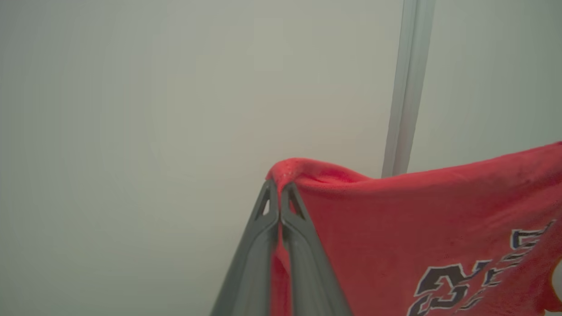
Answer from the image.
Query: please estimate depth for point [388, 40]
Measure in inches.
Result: 15.9 inches.
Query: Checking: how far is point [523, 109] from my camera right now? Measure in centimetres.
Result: 50.7 centimetres.
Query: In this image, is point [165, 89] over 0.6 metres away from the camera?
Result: Nope.
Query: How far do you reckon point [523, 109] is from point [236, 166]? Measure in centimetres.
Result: 69.7 centimetres.
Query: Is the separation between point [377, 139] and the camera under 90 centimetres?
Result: Yep.
